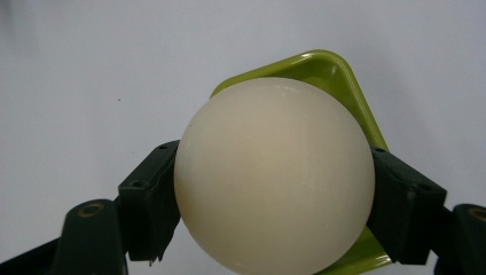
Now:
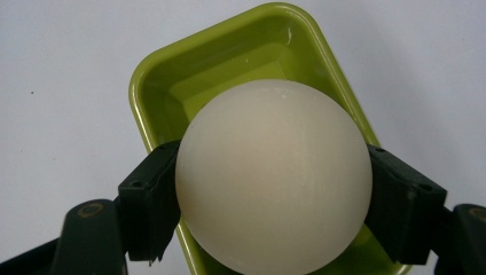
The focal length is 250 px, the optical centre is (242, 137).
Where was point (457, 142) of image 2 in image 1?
[455, 164]
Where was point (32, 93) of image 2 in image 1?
[117, 100]
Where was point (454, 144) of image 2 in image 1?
[452, 165]
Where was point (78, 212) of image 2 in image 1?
on the gripper
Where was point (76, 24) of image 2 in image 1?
[155, 49]
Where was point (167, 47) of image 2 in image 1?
[238, 76]
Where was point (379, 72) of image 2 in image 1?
[394, 104]
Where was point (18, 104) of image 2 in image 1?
[106, 108]
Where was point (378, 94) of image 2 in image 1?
[392, 121]
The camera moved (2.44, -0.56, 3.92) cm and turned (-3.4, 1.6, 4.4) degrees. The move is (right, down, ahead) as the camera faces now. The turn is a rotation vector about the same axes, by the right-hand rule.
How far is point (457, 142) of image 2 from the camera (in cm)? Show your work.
In image 1: (455, 164)
Lens distortion: small
Corrected for the turn = (455, 164) rotated by (3.4, -1.6, -4.4) degrees = (444, 133)
Shift in x = 444 − 457 = -13 px
Pixels from centre = 444 − 242 = 202 px
Depth = (focal length × move right − pixels from centre × move ahead) / shift = (250 × 2.44 − 202 × 3.92) / (-13) = (610 − 791.84) / (-13) = -181.84 / (-13) = 14.0 cm
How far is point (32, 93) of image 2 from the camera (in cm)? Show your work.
In image 1: (117, 100)
Lens distortion: small
Corrected for the turn = (117, 100) rotated by (3.4, -1.6, -4.4) degrees = (104, 94)
Shift in x = 104 − 32 = 72 px
Pixels from centre = 104 − 242 = -138 px
Depth = (focal length × move right − pixels from centre × move ahead) / shift = (250 × 2.44 − (-138) × 3.92) / 72 = (610 − (-540.96)) / 72 = 1150.96 / 72 = 16.0 cm
